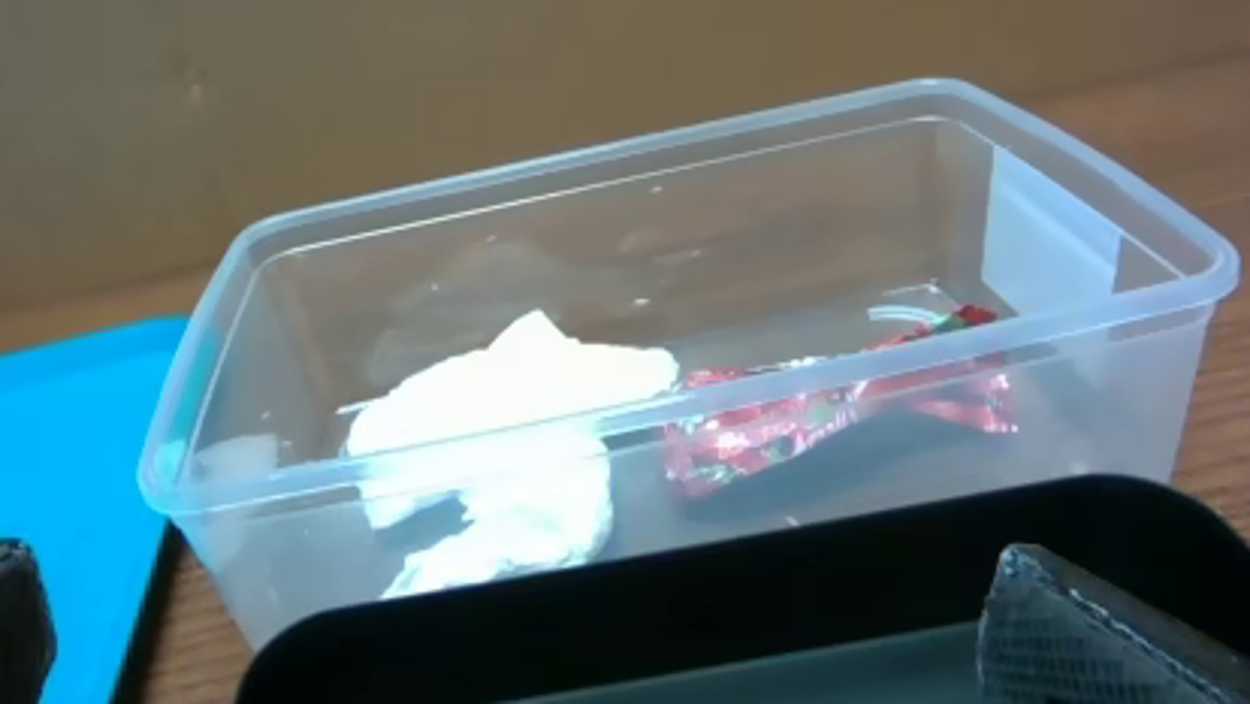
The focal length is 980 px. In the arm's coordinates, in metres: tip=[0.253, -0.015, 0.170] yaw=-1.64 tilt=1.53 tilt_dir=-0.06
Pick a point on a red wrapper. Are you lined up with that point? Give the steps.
Red wrapper: pixel (732, 442)
Where the gripper would land if it went straight down: below the image
Gap right in the image ≈ 0.041 m
Gap up in the image ≈ 0.159 m
Image right, in the arm's axes = (cos(yaw), sin(yaw)) = (cos(-1.64), sin(-1.64)) = (-0.069, -0.998)
Image up, in the arm's axes = (-sin(yaw), cos(yaw)) = (0.998, -0.069)
Move = gap right * image right + gap up * image up = 0.041 * (-0.069, -0.998) + 0.159 * (0.998, -0.069) = (0.156, -0.052) m
New position = tip + move = (0.253, -0.015) + (0.156, -0.052) = (0.409, -0.067) m
Distance to move = sqrt(0.156^2 + (-0.052)^2) = 0.164 m
Lined up (within 0.02 m)? 0.164 >= 0.02, so no
